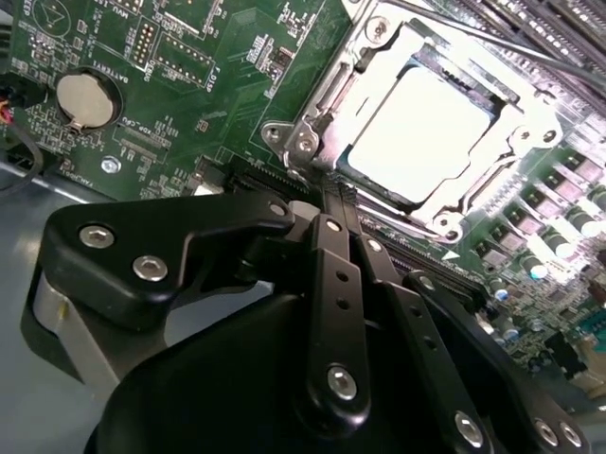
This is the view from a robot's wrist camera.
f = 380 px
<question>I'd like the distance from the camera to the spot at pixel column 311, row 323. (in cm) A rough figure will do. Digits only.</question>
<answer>7</answer>
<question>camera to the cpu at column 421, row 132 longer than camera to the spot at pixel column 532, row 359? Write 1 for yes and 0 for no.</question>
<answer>0</answer>
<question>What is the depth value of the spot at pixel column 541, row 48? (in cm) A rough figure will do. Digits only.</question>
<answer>13</answer>
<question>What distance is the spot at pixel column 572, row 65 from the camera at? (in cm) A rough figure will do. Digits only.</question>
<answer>13</answer>
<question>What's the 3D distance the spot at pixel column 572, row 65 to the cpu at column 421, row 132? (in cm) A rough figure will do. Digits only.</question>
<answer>6</answer>
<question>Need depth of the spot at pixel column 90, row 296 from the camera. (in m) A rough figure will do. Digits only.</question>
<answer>0.07</answer>
